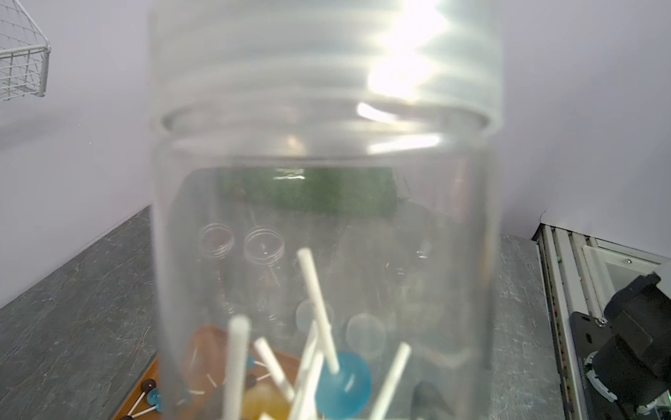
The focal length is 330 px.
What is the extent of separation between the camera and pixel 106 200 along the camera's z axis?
551 mm

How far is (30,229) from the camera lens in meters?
0.451

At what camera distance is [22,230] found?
0.442 m

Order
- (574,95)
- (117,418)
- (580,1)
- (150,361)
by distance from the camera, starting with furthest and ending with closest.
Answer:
(574,95)
(580,1)
(150,361)
(117,418)

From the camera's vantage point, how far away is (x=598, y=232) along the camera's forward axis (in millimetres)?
663

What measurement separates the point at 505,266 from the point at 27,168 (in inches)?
29.46

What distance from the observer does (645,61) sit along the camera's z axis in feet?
1.708

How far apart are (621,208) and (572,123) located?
0.187 meters

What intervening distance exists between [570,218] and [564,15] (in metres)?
0.345

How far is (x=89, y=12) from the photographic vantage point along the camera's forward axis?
46.2cm

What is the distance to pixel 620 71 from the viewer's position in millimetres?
533

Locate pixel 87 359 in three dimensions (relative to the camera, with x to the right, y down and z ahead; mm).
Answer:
(-300, 169, 373)

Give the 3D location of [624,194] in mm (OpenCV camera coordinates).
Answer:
(517, -25, 618)

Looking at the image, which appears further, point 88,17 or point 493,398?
point 88,17

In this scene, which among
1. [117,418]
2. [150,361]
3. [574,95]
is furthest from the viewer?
[574,95]

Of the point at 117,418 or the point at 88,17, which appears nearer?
the point at 117,418

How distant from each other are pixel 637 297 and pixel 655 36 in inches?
15.27

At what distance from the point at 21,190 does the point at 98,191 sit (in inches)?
4.23

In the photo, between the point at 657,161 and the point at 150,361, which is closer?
the point at 150,361

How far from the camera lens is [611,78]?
54.1 centimetres

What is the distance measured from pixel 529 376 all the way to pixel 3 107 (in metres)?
0.743

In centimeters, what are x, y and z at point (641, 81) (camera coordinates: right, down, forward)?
(46.6, -18.4, 53.3)

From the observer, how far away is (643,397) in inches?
14.93
